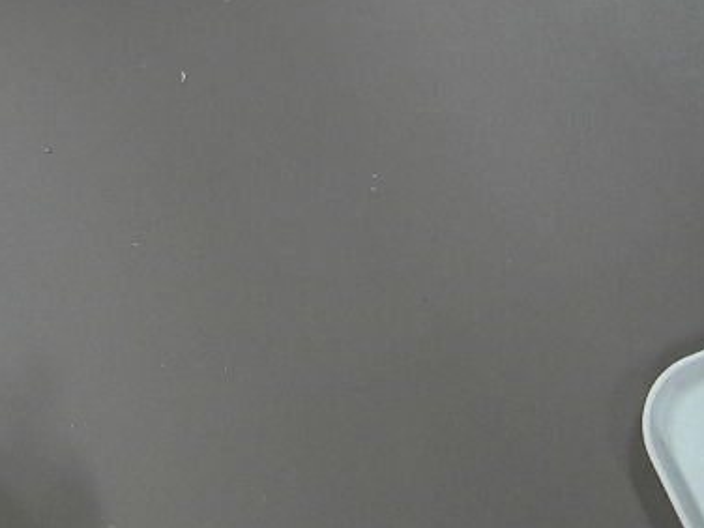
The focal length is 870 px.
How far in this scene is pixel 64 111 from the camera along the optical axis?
469mm

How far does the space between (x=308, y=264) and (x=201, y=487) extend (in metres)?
0.117

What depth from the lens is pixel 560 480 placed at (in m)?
0.391

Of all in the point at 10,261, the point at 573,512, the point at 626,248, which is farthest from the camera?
the point at 10,261

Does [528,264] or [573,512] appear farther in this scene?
[528,264]

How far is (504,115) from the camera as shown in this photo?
0.444 meters

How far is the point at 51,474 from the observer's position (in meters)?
0.413

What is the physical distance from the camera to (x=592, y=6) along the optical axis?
17.99 inches

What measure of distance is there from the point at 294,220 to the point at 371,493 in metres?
0.138

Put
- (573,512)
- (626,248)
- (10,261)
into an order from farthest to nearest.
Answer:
(10,261), (626,248), (573,512)

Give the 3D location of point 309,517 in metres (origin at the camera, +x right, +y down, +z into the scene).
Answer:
(-0.019, 0.114, 0.396)

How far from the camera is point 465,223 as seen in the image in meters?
0.430

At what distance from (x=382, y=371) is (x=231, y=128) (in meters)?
0.152

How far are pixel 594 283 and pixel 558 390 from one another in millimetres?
54

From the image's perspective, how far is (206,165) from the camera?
0.452m

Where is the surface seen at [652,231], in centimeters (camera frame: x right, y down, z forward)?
(14.3, -1.6, 42.0)

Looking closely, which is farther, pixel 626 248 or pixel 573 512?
pixel 626 248

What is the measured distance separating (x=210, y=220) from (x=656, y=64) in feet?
0.787

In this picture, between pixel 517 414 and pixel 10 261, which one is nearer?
pixel 517 414

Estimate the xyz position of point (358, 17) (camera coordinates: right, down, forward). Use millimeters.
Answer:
(4, -134, 469)

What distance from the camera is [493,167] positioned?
43.7cm

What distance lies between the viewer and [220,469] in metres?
0.407

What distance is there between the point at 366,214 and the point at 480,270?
0.207 ft
